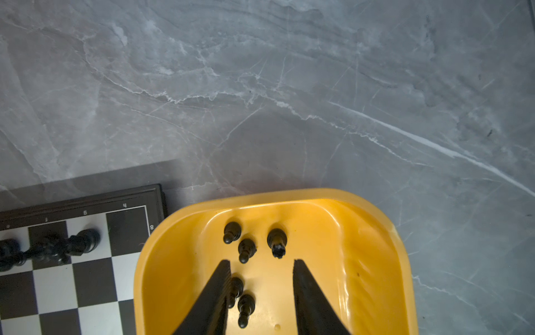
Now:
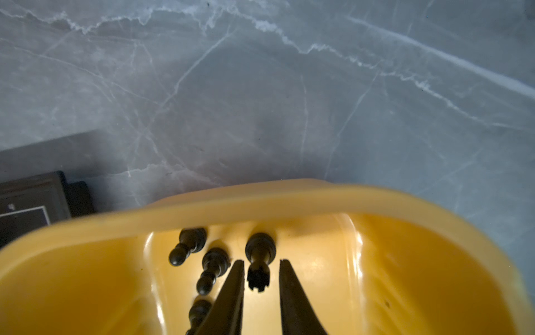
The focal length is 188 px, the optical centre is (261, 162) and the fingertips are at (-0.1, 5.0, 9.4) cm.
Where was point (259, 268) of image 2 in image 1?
[279, 244]
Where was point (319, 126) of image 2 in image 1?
[313, 161]
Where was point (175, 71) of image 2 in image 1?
[228, 126]
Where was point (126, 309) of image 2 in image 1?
[187, 278]
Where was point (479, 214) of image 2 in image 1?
[415, 219]
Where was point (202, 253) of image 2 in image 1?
[237, 242]
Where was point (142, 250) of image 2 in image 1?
[198, 237]
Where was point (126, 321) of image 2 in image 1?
[187, 285]
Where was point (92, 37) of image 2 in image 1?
[180, 105]
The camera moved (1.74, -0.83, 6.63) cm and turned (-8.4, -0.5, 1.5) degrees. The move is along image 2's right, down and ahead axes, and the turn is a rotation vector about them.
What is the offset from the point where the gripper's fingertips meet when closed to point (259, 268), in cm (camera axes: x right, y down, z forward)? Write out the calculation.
In image 1: (279, 244)
Lens distortion: small
With the camera's turn undone = (279, 244) rotated by (8.4, 0.5, -1.5) degrees = (281, 213)
Parallax in y = 213 − 268 = -55 px
Pixels from centre = 213 − 162 = 51 px
Depth = (focal length × move down − pixels from centre × move ahead) ÷ parallax = (188 × (-0.83) − 51 × 6.63) ÷ (-55) = (-156.04 − 338.13) ÷ (-55) = -494.17 ÷ (-55) = 9.0 cm
Right of the camera ≈ -0.1 cm
Down from the camera ≈ 4.7 cm
Offset = (right, down, depth) − fingertips = (-0.1, 4.7, 9.0) − (-0.1, 5.0, 9.4) = (0.0, -0.3, -0.4) cm
If I closed now, would that point be between the fingertips? yes
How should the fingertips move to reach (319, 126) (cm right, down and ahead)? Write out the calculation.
In image 1: (313, 161)
Lens distortion: small
With the camera's turn undone = (313, 161) rotated by (8.4, 0.5, -1.5) degrees = (315, 132)
Parallax in y = 132 − 126 = 6 px, too small to triangulate
Depth ≈ 10.5 cm
Right of the camera = (x − centre x) × depth ÷ focal length = (319 − 261) × 10.5 ÷ 188 = 3.2 cm
Down from the camera = (y − centre y) × depth ÷ focal length = (126 − 162) × 10.5 ÷ 188 = -2.0 cm
Offset = (right, down, depth) − fingertips = (3.2, -2.0, 10.5) − (-0.1, 5.0, 9.4) = (3.3, -7.0, 1.1) cm
If I closed now, would that point be between the fingertips? no
